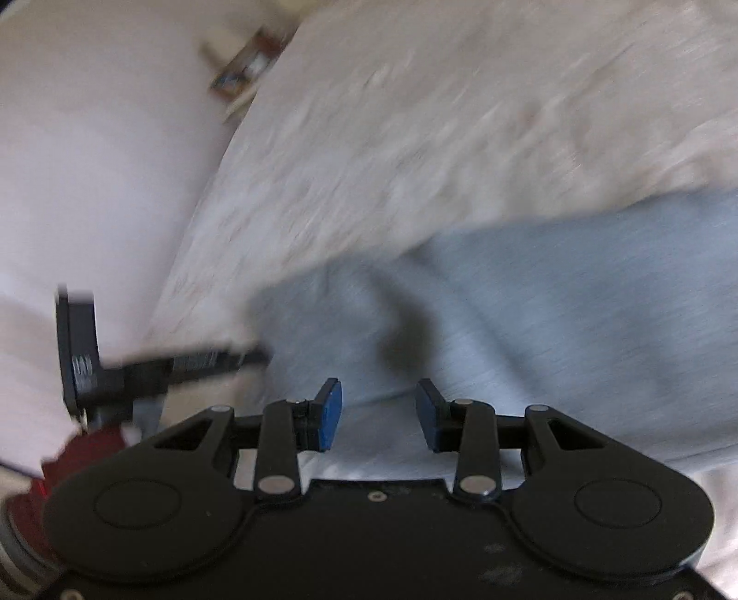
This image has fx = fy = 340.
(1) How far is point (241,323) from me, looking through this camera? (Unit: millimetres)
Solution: ~367 mm
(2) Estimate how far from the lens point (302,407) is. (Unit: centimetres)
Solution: ~10 cm
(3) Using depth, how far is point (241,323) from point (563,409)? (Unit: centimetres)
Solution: ~33 cm
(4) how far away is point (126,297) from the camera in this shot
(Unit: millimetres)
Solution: ~1121 mm
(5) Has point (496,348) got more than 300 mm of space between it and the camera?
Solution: No
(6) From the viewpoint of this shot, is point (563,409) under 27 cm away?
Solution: Yes
